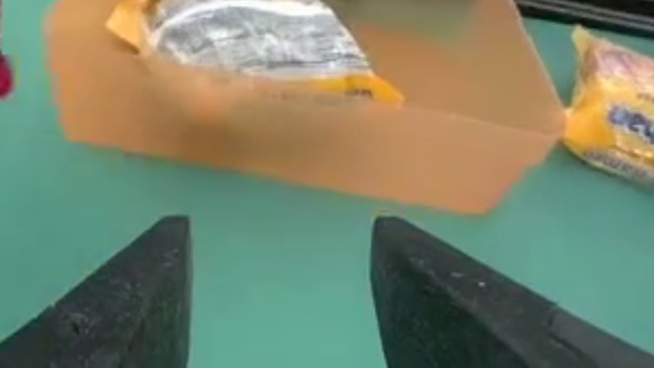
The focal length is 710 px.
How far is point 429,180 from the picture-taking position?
365 mm

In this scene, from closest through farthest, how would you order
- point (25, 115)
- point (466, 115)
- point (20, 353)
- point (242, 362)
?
point (20, 353) < point (242, 362) < point (25, 115) < point (466, 115)

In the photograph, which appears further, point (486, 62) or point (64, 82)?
point (486, 62)

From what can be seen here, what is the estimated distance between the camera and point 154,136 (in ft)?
1.117

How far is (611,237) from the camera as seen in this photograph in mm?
405

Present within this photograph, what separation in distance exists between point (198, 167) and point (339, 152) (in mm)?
70

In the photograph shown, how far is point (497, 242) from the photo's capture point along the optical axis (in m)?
0.378

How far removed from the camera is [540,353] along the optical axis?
6.9 centimetres

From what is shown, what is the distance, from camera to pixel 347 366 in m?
0.299

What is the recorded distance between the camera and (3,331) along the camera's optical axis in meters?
0.260

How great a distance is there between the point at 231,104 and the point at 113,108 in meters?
0.057

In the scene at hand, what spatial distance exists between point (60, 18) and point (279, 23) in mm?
130

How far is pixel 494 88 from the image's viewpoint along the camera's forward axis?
1.377 ft

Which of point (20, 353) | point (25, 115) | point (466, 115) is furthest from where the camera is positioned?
point (466, 115)

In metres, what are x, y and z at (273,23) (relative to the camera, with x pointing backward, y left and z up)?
(-0.393, 0.031, 0.090)

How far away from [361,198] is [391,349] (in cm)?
27.2

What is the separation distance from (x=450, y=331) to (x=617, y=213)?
1.215 feet

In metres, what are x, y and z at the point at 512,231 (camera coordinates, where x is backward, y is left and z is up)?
(-0.387, -0.093, -0.023)

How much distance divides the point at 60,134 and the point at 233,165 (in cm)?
8.9

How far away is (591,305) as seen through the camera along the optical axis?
0.366 m

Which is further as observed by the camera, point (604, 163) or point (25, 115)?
point (604, 163)

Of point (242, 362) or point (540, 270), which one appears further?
point (540, 270)

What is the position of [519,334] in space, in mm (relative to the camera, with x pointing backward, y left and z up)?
(-72, -18, -14)
